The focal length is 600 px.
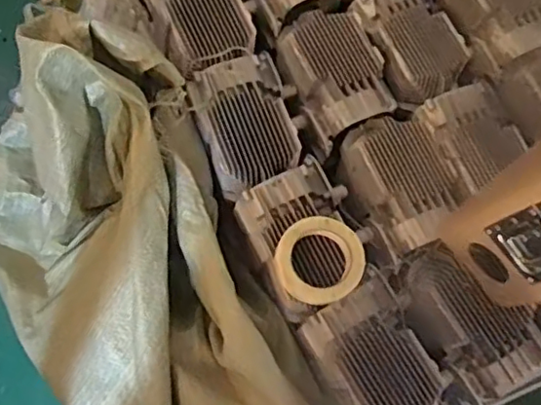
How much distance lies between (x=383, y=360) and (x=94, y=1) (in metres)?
0.844

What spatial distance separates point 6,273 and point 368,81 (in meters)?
0.630

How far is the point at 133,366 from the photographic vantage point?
77.0 cm

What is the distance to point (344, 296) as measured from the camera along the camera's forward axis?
0.785m

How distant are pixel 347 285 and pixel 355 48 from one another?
0.372 meters

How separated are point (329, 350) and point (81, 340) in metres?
0.346

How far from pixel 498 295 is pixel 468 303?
1.54 inches

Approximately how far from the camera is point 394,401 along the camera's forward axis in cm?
77.0

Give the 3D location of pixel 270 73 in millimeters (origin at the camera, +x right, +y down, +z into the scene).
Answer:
(-2, -193, 914)

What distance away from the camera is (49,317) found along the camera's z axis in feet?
2.942

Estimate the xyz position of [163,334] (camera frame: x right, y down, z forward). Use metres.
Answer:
(-0.139, 0.171, 0.757)

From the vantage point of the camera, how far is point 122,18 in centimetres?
102.2

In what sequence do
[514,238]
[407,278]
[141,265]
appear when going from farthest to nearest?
1. [407,278]
2. [141,265]
3. [514,238]

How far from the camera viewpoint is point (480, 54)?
3.236ft

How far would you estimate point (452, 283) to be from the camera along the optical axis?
82.2 cm

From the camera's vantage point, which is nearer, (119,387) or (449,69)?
(119,387)

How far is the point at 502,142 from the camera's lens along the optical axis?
0.904 metres

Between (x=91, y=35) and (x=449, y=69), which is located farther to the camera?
(x=449, y=69)

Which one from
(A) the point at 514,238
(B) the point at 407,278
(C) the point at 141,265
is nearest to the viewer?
(A) the point at 514,238

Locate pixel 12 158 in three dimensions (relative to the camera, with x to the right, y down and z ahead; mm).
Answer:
(-435, -74, 982)

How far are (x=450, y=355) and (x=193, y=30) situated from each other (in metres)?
0.605

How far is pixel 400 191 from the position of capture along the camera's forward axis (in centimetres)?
86.7

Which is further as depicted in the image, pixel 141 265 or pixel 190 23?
pixel 190 23
